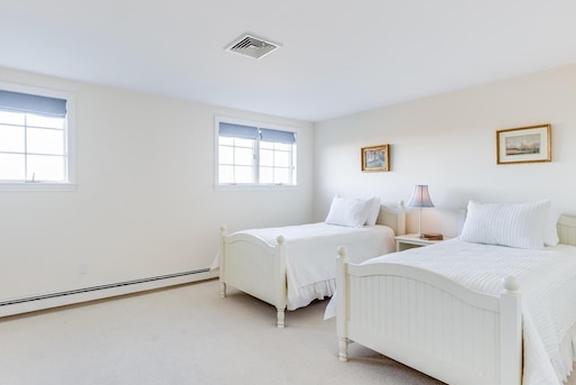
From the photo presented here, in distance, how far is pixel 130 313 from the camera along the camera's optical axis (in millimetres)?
2981

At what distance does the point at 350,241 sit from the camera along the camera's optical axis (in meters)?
3.55

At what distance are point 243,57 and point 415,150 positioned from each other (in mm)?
2430

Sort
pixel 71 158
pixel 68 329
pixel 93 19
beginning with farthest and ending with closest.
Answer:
pixel 71 158 → pixel 68 329 → pixel 93 19

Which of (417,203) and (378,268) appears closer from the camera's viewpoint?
(378,268)

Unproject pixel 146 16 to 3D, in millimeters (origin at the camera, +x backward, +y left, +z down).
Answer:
(-1997, 884, -1095)

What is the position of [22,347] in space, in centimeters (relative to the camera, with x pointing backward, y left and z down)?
(-231, 194, 113)

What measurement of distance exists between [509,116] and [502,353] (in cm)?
258

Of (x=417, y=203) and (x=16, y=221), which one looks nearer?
(x=16, y=221)

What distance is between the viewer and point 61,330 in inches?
102

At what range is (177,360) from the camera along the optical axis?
7.24ft

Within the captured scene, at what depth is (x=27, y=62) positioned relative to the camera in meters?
2.63

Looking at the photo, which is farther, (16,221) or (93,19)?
(16,221)

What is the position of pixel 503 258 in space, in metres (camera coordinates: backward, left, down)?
(-2.43, -1.48, 0.45)

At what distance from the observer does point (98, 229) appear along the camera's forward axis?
10.8 feet

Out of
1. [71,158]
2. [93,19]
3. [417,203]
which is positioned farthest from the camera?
[417,203]

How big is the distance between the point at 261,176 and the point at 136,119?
1.87 metres

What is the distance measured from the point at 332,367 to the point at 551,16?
2.60 metres

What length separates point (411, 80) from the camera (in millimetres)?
3373

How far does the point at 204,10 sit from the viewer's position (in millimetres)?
1961

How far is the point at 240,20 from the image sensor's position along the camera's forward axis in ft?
6.90

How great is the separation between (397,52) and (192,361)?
2726 mm

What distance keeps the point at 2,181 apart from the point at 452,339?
364 centimetres
